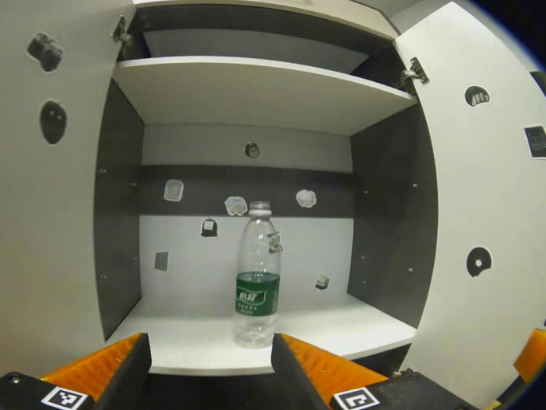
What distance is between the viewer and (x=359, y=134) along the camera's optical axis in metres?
0.576

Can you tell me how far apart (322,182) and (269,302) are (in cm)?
35.6

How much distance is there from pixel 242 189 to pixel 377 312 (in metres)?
0.399

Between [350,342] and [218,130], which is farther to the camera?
[218,130]

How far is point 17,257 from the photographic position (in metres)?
0.090

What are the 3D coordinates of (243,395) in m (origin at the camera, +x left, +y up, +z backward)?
(0.029, -0.412, -0.359)

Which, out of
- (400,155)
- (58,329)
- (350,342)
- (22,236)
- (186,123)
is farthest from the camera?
(186,123)

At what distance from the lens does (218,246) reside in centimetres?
50.1

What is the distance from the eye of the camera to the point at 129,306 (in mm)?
368

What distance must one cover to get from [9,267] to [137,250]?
39.1 cm

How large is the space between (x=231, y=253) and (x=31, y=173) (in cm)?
42.9

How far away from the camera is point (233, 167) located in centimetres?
52.8

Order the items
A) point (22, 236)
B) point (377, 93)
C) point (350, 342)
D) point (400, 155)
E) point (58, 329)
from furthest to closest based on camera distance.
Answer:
point (400, 155) > point (377, 93) > point (350, 342) > point (58, 329) > point (22, 236)

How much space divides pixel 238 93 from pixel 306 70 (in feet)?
0.418

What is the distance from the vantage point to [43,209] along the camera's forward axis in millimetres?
124

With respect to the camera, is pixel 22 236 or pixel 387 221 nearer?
pixel 22 236

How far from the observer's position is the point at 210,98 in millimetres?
401

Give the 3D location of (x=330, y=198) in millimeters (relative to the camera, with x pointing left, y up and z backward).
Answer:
(-134, 18, -582)

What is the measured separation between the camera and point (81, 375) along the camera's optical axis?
0.208 feet

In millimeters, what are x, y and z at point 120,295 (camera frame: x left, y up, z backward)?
(233, -161, -320)

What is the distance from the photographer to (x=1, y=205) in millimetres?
79

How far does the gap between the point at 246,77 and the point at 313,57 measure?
26.7 cm

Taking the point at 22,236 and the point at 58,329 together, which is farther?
the point at 58,329
